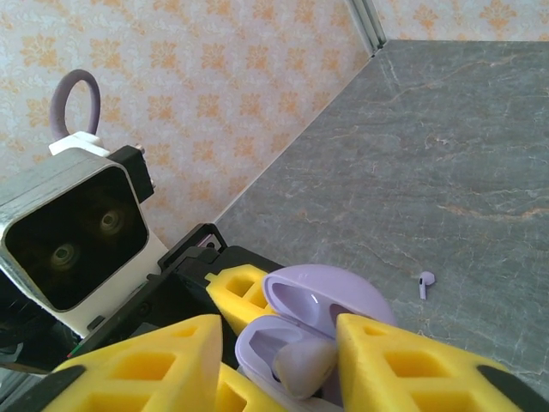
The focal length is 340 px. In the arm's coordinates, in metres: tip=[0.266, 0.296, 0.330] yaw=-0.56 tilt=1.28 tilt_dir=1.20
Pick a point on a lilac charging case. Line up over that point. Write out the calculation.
Lilac charging case: pixel (307, 295)
Going straight down, the gripper lands at: (293, 338)
Error right in the picture ≈ 0.005 m
Error up in the picture ≈ 0.013 m
Picture right, in the arm's axes = (cos(yaw), sin(yaw)) = (cos(-0.56), sin(-0.56)) = (0.847, -0.531)
Picture up, in the arm's axes = (-sin(yaw), cos(yaw)) = (0.531, 0.847)
Move = error right × picture right + error up × picture up = 0.005 × (0.847, -0.531) + 0.013 × (0.531, 0.847) = (0.011, 0.008) m
Target = tip + move = (0.266, 0.296) + (0.011, 0.008) = (0.277, 0.304) m
Distance to move = √(0.011² + 0.008²) = 0.014 m
Lined up already (within 0.02 m)? 0.014 < 0.02, so yes
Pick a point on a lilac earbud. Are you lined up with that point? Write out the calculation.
Lilac earbud: pixel (425, 278)
Going straight down, the gripper lands at: (293, 338)
Error right in the picture ≈ 0.012 m
Error up in the picture ≈ 0.167 m
Picture right, in the arm's axes = (cos(yaw), sin(yaw)) = (cos(-0.56), sin(-0.56)) = (0.847, -0.531)
Picture up, in the arm's axes = (-sin(yaw), cos(yaw)) = (0.531, 0.847)
Move = error right × picture right + error up × picture up = 0.012 × (0.847, -0.531) + 0.167 × (0.531, 0.847) = (0.099, 0.135) m
Target = tip + move = (0.266, 0.296) + (0.099, 0.135) = (0.365, 0.431) m
Distance to move = √(0.099² + 0.135²) = 0.167 m
Lined up (within 0.02 m)? 0.167 ≥ 0.02, so no
